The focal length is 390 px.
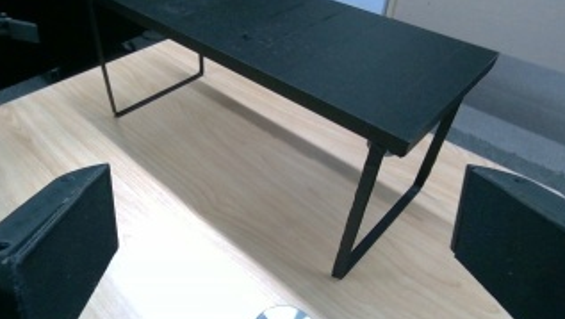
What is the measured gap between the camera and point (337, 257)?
0.411 meters

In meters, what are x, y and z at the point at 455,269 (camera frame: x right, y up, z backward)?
(0.190, -0.122, -0.448)

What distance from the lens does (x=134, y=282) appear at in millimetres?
395

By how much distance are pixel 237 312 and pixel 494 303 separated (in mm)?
266

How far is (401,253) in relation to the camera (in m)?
0.457

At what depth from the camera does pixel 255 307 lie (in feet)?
1.277

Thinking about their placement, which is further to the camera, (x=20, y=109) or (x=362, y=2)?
(x=362, y=2)

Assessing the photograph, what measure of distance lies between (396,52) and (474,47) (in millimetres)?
87

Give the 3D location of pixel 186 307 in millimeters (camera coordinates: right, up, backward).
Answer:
(-97, -148, -382)

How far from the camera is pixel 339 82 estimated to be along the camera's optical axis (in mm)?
350

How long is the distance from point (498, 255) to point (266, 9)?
1.450ft

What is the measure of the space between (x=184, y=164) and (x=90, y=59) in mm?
952

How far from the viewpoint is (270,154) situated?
572 mm

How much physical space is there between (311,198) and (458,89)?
22.6 centimetres

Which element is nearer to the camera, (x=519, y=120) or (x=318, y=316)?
(x=318, y=316)

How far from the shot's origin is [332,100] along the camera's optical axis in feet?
1.069

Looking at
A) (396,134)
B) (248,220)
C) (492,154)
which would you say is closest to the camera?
(396,134)

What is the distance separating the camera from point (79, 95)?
2.137ft

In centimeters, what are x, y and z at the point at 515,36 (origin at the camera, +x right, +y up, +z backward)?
(76.4, 40.6, -133.4)

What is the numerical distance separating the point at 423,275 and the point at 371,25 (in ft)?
0.930

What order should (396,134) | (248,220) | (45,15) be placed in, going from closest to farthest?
(396,134) < (248,220) < (45,15)

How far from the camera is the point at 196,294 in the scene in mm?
393

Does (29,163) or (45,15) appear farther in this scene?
(45,15)
